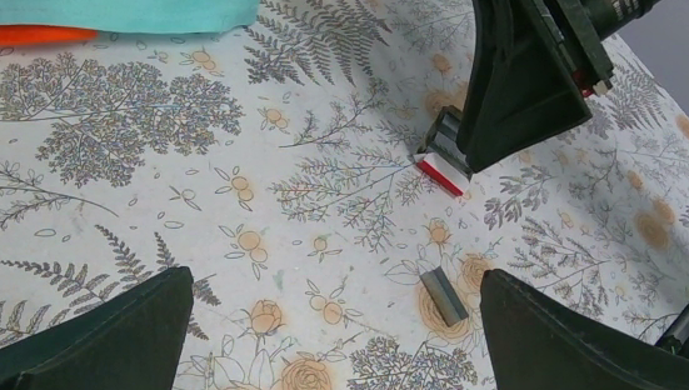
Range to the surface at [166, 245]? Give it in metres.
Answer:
0.273 m.
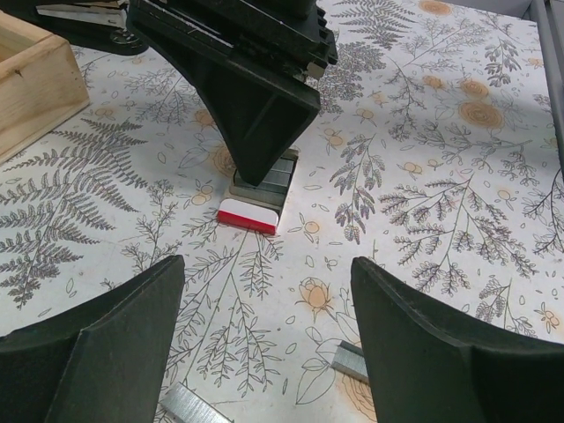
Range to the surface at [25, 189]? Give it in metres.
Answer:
0.245 m.
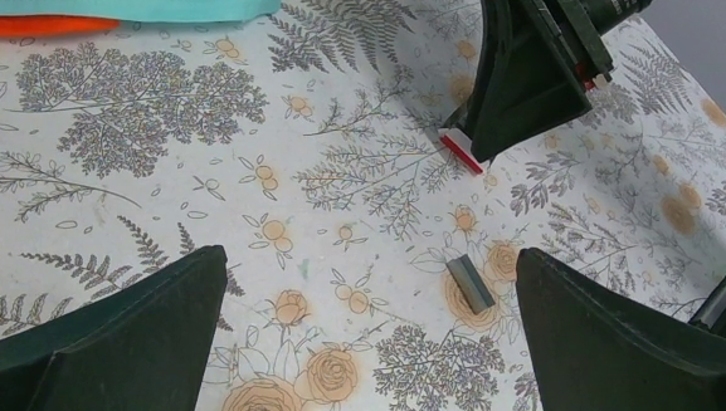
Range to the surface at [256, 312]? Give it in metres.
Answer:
0.272 m.
